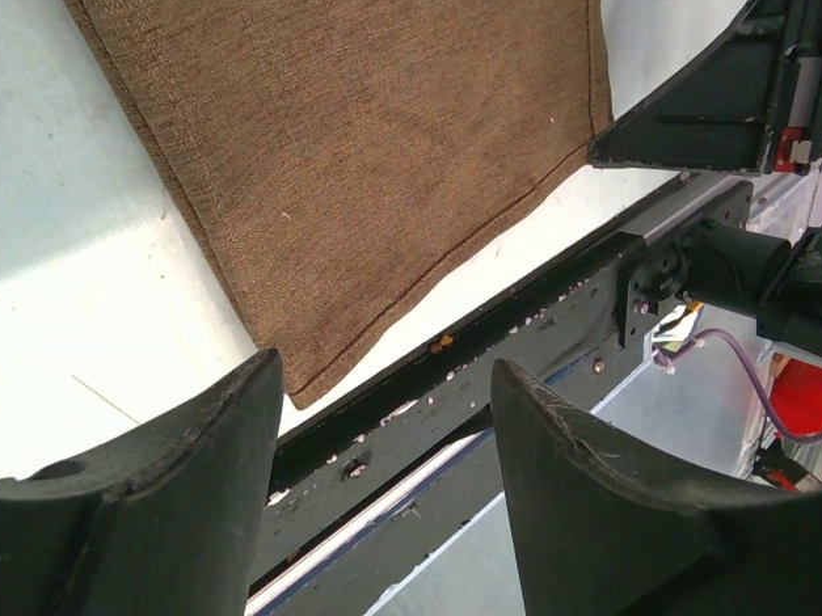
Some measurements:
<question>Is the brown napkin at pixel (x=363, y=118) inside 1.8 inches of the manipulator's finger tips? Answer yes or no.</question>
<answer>no</answer>
